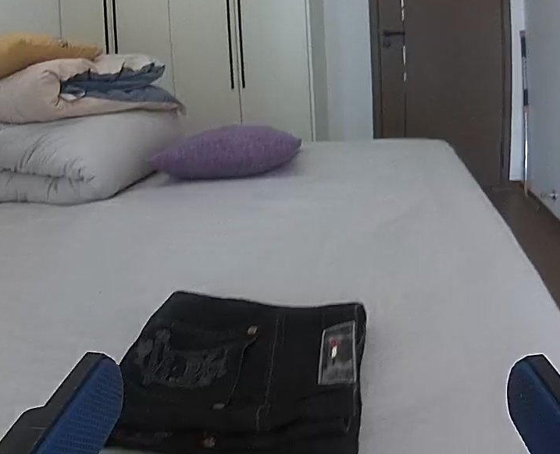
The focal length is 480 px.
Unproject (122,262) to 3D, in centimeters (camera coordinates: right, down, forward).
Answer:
(-28.2, 6.3, 82.4)

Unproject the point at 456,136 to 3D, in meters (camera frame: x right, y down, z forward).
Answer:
(1.119, -0.584, 2.877)

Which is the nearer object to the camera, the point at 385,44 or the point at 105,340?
the point at 105,340

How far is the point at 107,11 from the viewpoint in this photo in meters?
2.54

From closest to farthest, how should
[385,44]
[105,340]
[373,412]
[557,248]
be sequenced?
[373,412], [105,340], [557,248], [385,44]

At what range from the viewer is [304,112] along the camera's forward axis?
100.25 inches

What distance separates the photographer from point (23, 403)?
46.1 centimetres

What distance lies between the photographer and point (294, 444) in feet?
1.26

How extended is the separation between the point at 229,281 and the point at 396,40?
8.254ft

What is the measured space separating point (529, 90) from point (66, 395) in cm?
301.0

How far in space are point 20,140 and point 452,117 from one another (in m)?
2.49

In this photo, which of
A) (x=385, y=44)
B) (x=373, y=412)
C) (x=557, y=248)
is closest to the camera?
(x=373, y=412)

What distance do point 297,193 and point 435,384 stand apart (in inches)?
28.15

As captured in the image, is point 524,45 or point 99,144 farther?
point 524,45

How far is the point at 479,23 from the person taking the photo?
258.9 centimetres

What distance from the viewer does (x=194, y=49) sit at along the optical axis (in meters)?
2.53

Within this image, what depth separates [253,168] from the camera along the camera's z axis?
128.2 centimetres

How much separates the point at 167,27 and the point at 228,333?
2.41 m

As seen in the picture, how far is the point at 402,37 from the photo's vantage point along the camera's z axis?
2742 millimetres

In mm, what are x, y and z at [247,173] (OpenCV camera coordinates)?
(-90, -145, 1296)

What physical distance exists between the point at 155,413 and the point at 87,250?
0.56 m

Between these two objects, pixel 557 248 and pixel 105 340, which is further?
pixel 557 248

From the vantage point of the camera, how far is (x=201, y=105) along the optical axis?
262.7 centimetres
